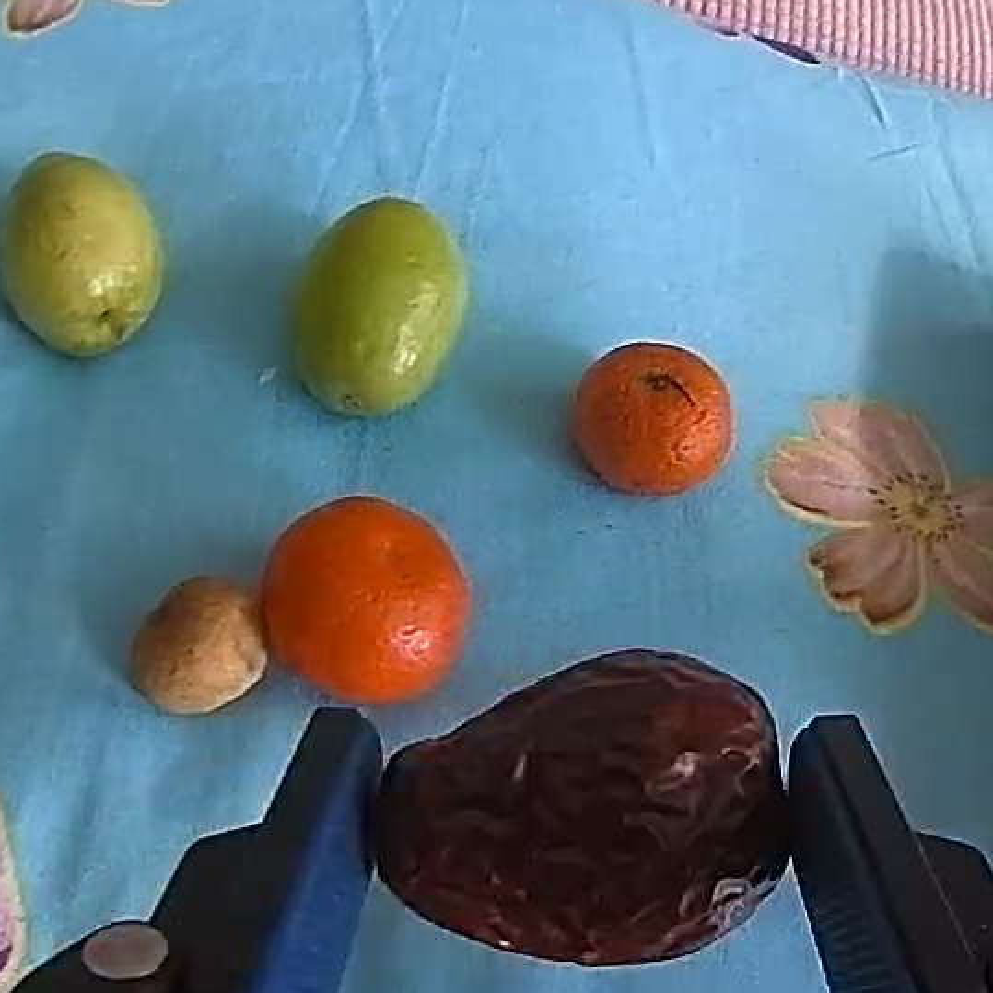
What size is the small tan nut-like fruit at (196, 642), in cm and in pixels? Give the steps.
Physical size ≈ 2.2 cm
Edges: (158, 604), (245, 691)
Size in pixels = sqrt((245 - 158)^2 + (691 - 604)^2) = 123 px
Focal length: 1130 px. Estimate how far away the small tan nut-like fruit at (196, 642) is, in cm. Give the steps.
Distance = focal length * physical size / size in pixels = 1130 * 2.2 / 123 = 20.2 cm
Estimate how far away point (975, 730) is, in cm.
24.1
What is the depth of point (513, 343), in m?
0.277
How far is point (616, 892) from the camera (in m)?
0.107
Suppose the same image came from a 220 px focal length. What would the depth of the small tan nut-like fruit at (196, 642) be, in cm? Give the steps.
Distance = focal length * physical size / size in pixels = 220 * 2.2 / 123 = 3.9 cm
